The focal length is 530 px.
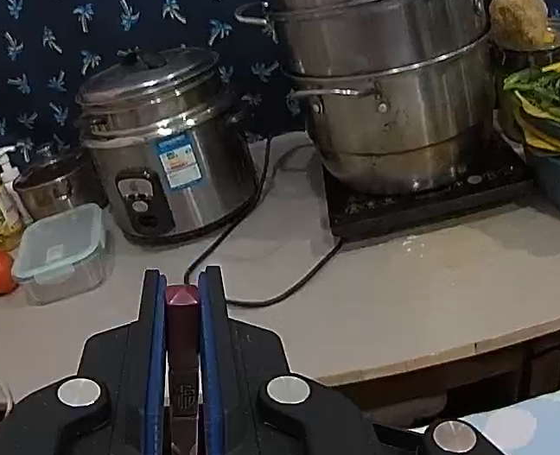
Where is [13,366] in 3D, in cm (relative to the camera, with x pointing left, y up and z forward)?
(34.1, -19.4, 62.9)

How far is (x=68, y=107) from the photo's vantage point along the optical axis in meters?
1.03

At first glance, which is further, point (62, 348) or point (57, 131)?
point (57, 131)

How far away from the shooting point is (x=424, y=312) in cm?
55.9

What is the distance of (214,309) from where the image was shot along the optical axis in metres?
0.11

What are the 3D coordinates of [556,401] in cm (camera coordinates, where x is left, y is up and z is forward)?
(-26.4, -16.7, 43.7)

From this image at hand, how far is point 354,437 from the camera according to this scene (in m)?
0.07

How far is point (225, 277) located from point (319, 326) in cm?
17.8

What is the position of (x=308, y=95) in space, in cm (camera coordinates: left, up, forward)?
(-3.8, 16.2, 65.0)

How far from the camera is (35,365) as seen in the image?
2.058 ft

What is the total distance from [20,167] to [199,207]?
0.51 m

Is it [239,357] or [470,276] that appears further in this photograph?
[470,276]

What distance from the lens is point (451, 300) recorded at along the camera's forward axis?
562 mm

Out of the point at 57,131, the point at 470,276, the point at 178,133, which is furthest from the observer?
the point at 57,131

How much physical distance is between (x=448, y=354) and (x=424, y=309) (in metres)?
0.07

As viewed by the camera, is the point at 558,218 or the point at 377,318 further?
the point at 558,218

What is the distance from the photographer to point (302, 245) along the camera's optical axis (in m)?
0.73

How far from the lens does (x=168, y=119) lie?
0.73 m

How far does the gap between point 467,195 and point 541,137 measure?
0.12 m

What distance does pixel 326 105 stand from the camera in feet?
2.12

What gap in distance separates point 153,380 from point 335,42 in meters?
0.56

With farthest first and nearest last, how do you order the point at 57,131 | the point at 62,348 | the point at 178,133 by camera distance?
the point at 57,131
the point at 178,133
the point at 62,348

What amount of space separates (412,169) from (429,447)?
0.61 metres
